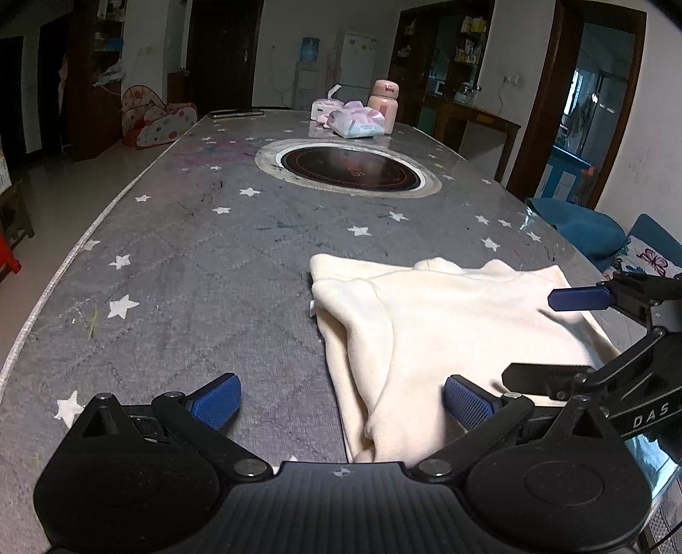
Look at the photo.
Tell me how far into the scene the point at (142, 77) sits, measured from the camera. Tell me briefly.
Answer: Close to 2497 mm.
Tell me how far into the scene the point at (457, 304) sits, measured from the camera. Tell me briefly.
Answer: Close to 218 mm.
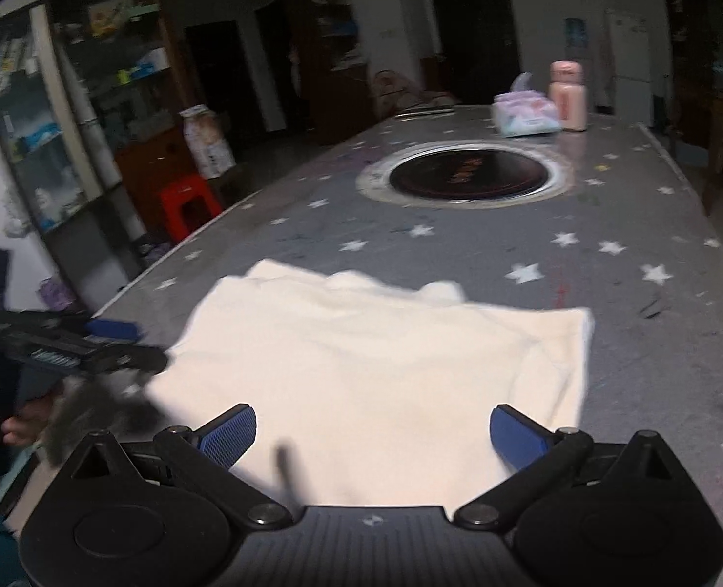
Tell me how far into the scene the point at (138, 395) sits, measured from the camera. Tell me briefly.
Answer: Close to 250 mm.
Tell me how far into the scene the point at (511, 429) sits, measured from the camera. Tell me briefly.
Answer: Close to 108 mm.
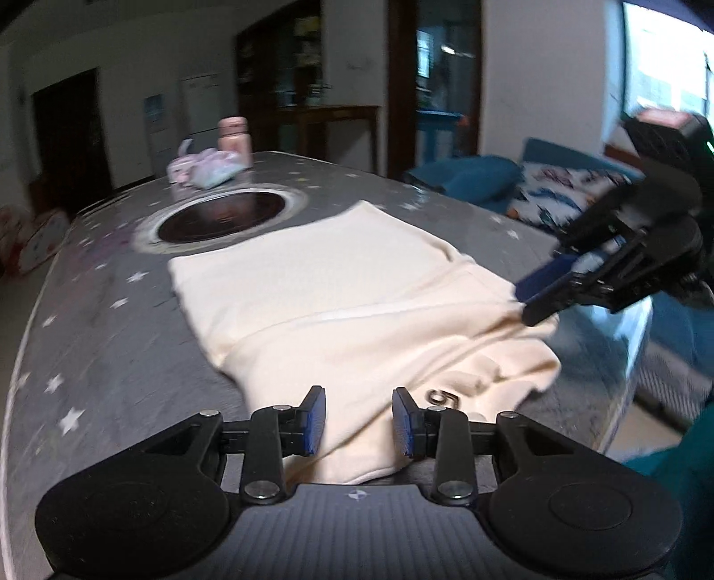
Tell me how far into the scene the point at (280, 334) sits, measured from the camera. Tell me briefly.
Answer: Close to 218 mm.
Tell me how far into the scene the point at (472, 130) sits, measured from the camera. Tell me briefly.
Answer: Close to 1820 mm.
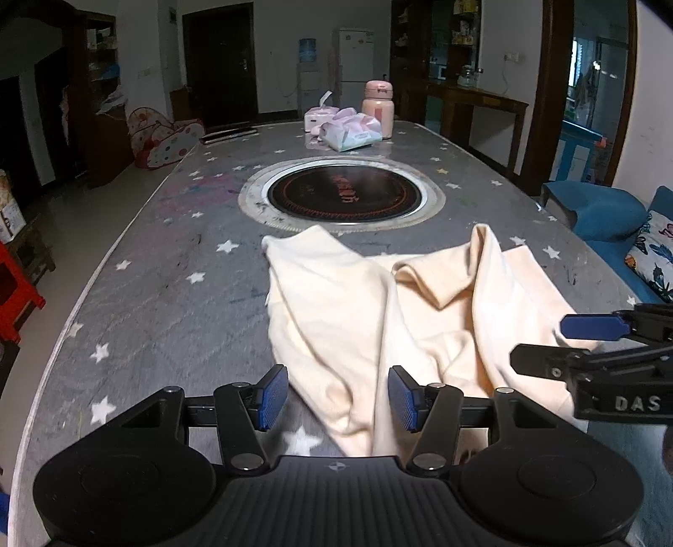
Tell me how far into the scene the point at (281, 73) sits, measured from the camera. Tell me briefly.
Answer: Close to 3642 mm.
Tell me how far into the scene the point at (190, 129) sits, measured from the camera. Tell me briefly.
Answer: Close to 2672 mm.
